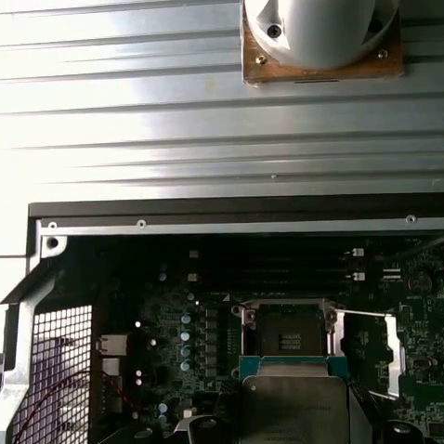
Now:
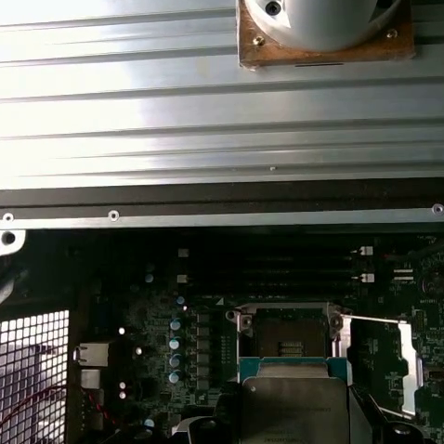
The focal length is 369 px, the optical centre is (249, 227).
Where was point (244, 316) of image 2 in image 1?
[248, 311]
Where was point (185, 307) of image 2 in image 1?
[196, 303]
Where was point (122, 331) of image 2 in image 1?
[138, 324]
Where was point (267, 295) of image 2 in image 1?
[269, 292]
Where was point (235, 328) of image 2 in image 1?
[240, 322]
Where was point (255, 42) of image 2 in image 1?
[258, 61]
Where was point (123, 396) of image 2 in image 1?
[139, 382]
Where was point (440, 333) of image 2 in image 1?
[424, 326]
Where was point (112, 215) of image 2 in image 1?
[140, 223]
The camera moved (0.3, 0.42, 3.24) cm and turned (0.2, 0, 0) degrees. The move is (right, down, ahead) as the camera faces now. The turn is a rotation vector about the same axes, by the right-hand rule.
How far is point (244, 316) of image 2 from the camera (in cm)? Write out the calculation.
In image 1: (248, 311)
Lens distortion: small
Corrected for the turn = (248, 311) rotated by (-0.2, 0, 0) degrees = (248, 312)
Parallax in x = 248 - 244 = 4 px, too small to triangulate
Depth ≈ 29.3 cm
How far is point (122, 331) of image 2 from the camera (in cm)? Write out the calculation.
In image 1: (138, 324)
Lens distortion: small
Corrected for the turn = (138, 324) rotated by (-0.2, 0, 0) degrees = (138, 325)
Parallax in x = 138 - 122 = 16 px
Pixels from centre = 138 - 249 = -111 px
Depth = (focal length * move right - pixels from centre * move ahead) / parallax = (369 * 0.3 - (-111) * 3.24) / 16 = (110.7 - (-359.64)) / 16 = 470.34 / 16 = 29.4 cm
